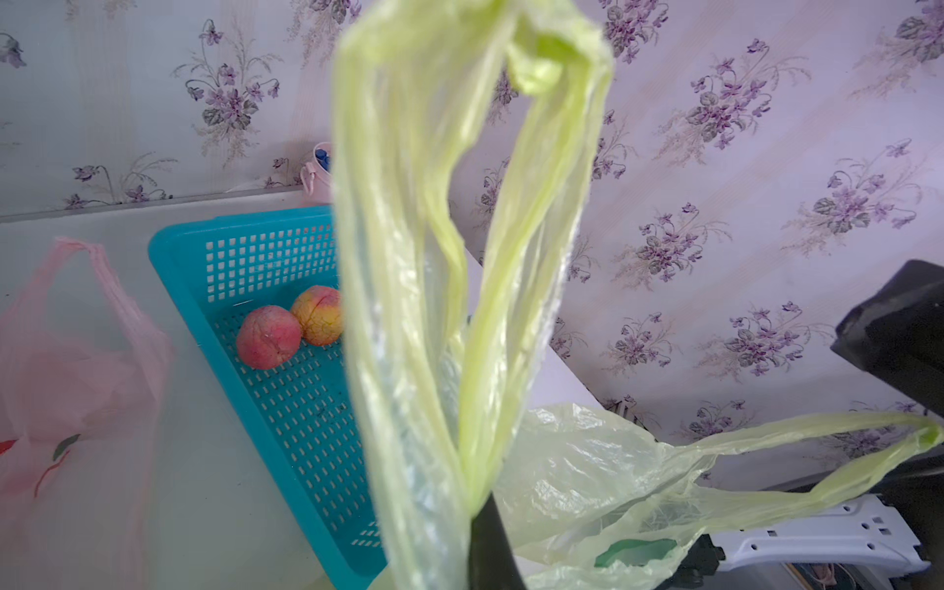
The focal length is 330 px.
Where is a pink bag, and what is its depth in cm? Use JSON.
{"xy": [80, 396], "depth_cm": 27.3}
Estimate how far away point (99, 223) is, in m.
0.373
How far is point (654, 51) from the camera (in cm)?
56.4
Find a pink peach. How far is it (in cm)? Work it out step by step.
Pixel: (270, 333)
Edge pixels: (252, 311), (282, 362)
Size in the image = sqrt((282 - 252)^2 + (362 - 311)^2) = 59 px
True size ≈ 6.0 cm
Distance from the camera = focal length * true size / size in the image = 330 * 6.0 / 59 = 33.6 cm
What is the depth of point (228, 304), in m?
0.396
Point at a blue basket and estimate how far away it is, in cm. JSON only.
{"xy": [240, 263], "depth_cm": 37.7}
